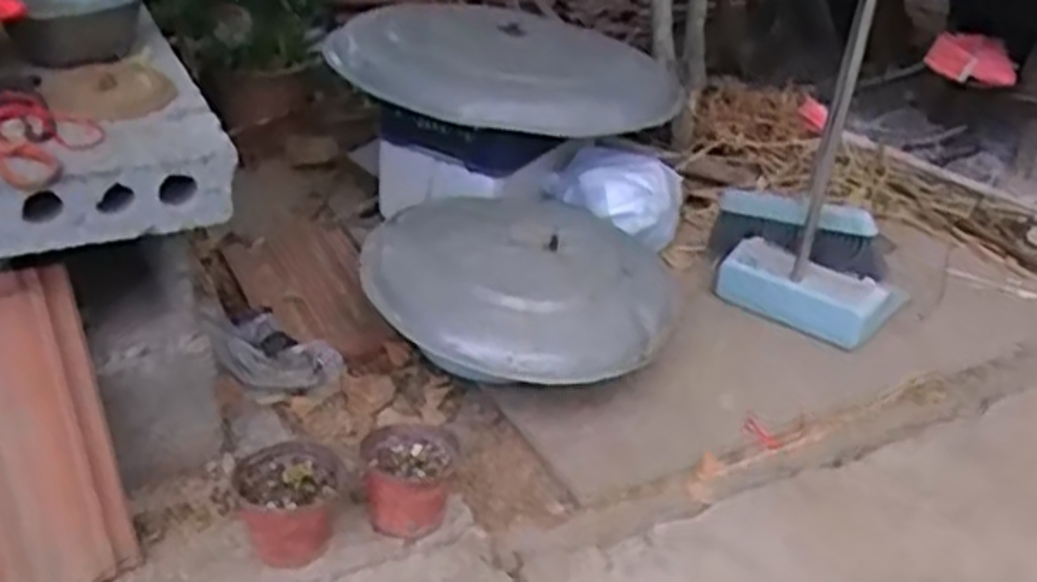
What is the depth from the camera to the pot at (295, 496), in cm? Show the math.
Edge pixels: (289, 441), (289, 568)
True span across the line of sight ~ 14.3 cm
Span in the image = 568 - 441 = 127 px
Focal length ~ 1000 px
Distance = focal length * true span / span in the image = 1000 * 14.3 / 127 = 112.6 cm
